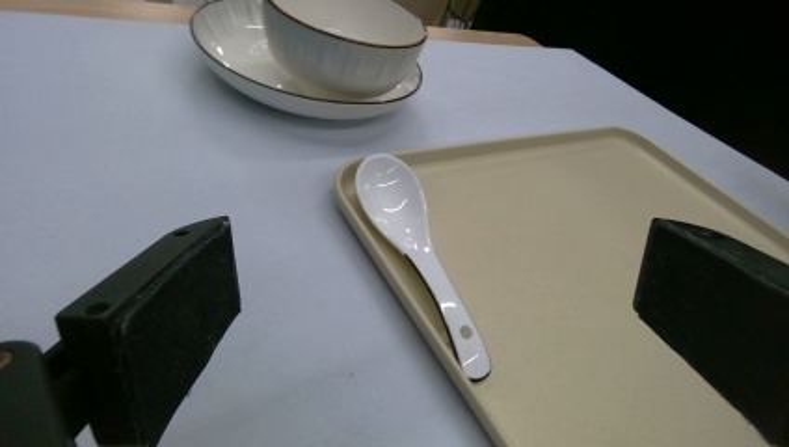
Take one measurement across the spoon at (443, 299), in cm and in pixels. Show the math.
Real span ≈ 13.4 cm
Edges: (372, 157), (483, 379)
Span in the image = √((483 − 372)² + (379 − 157)²) = 248 px
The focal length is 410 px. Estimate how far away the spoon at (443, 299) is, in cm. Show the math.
Depth = focal length × real span / span in the image = 410 × 13.4 / 248 = 22.2 cm
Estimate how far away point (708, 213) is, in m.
0.376
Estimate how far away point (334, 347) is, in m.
0.177
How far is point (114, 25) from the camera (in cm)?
32.2
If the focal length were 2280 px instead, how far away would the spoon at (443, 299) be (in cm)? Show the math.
Depth = focal length × real span / span in the image = 2280 × 13.4 / 248 = 123.2 cm
